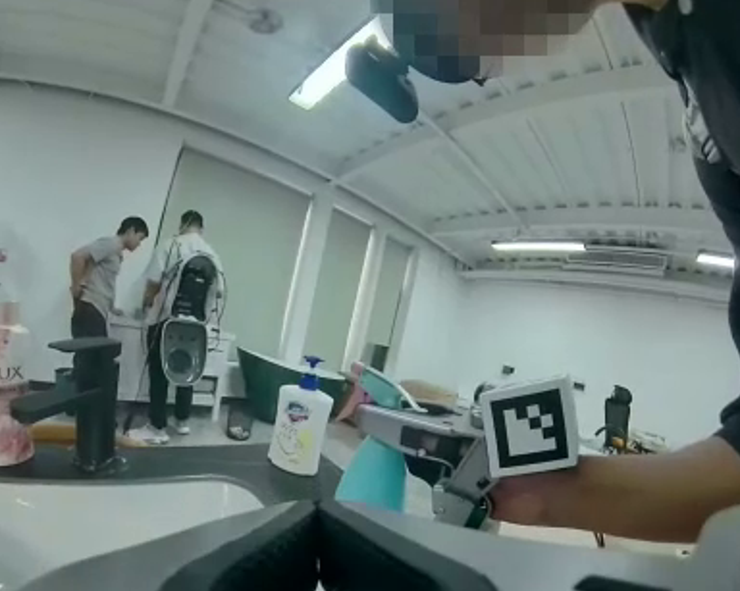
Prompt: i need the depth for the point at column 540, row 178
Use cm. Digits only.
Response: 274

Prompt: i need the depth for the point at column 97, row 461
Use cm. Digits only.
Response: 24

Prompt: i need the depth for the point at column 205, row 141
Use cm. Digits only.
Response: 248

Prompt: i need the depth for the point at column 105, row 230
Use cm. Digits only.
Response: 188

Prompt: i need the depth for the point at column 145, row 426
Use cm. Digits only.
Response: 148

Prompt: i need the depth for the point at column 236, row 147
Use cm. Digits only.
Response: 270

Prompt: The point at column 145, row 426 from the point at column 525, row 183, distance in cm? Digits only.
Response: 399

